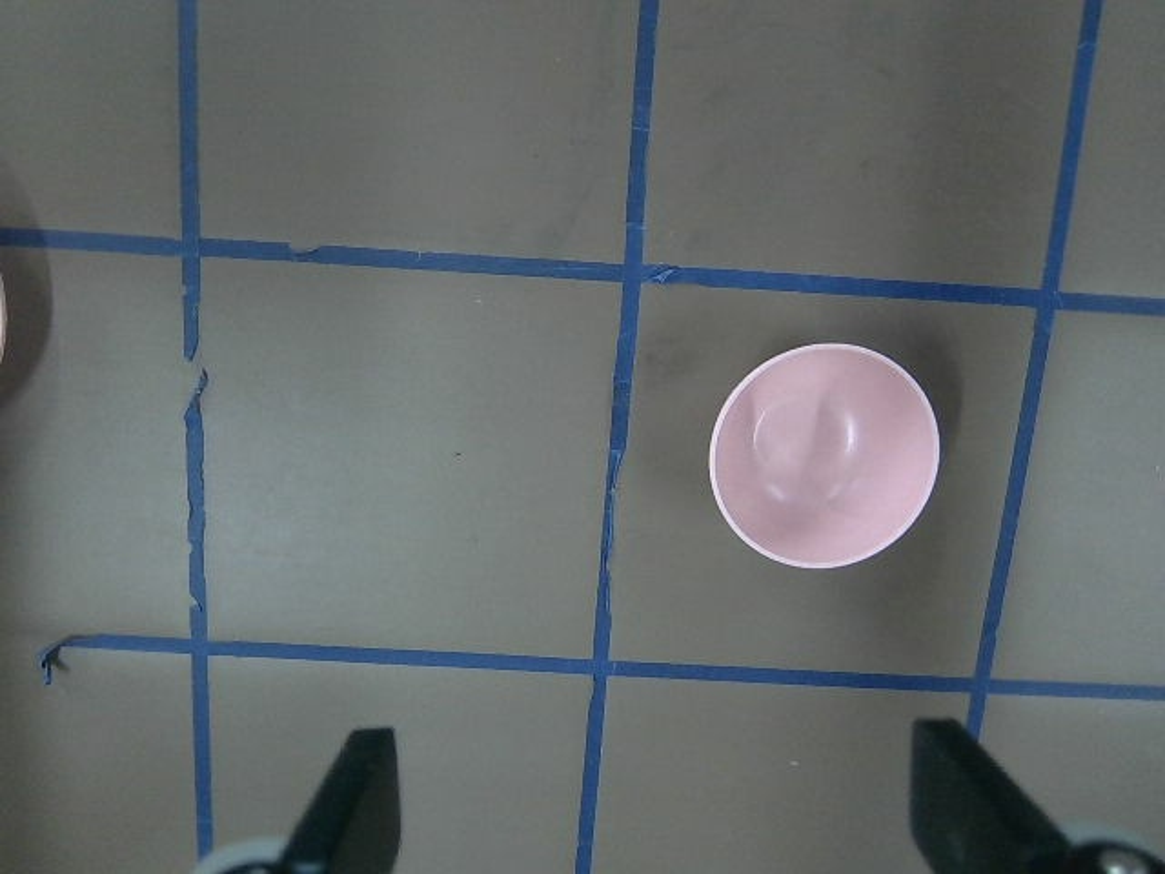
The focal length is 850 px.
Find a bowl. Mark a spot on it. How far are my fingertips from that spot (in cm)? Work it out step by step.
Where the fingertips would meet: pixel (649, 744), depth ≈ 16.0 cm
Bowl: pixel (823, 459), depth ≈ 48.7 cm
Forward = object depth - fingertip depth = 48.7 - 16.0 = 32.7 cm
Right of the fingertips ≈ 12.5 cm
Down from the fingertips ≈ -4.6 cm
Distance = sqrt(forward^2 + right^2 + down^2) = sqrt(32.7^2 + 12.5^2 + (-4.6)^2) = 35.3 cm
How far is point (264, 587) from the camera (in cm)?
50.3
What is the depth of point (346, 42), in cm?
44.2
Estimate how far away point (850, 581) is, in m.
0.510
